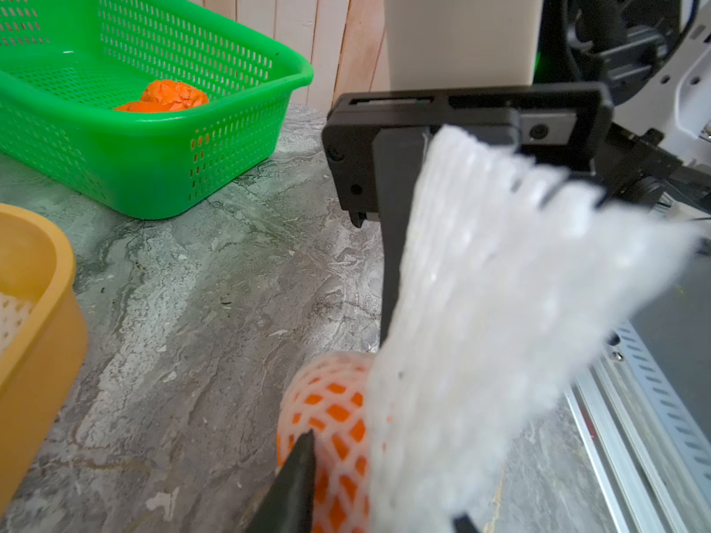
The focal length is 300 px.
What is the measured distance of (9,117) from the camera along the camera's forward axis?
0.659 feet

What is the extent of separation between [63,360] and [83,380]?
0.032m

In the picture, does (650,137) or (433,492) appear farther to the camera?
(650,137)

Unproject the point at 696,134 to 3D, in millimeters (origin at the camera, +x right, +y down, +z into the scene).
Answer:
(290, -105, 252)

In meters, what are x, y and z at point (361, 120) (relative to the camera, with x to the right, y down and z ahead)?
(0.002, -0.048, 0.107)

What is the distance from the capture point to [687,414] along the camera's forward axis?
25.9 centimetres

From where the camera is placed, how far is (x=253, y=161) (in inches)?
12.75

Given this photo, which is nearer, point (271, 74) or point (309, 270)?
point (309, 270)

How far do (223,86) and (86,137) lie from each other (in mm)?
233

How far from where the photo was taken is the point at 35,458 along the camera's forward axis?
13.8cm

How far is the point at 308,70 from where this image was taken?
1.013 feet

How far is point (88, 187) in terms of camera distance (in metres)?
0.228

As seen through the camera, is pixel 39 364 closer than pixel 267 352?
Yes

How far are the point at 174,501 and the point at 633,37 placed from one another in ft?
1.070

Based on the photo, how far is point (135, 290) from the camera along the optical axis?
0.206 meters

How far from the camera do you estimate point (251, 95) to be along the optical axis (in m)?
0.231

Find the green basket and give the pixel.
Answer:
(133, 175)

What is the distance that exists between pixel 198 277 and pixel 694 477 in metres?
0.401
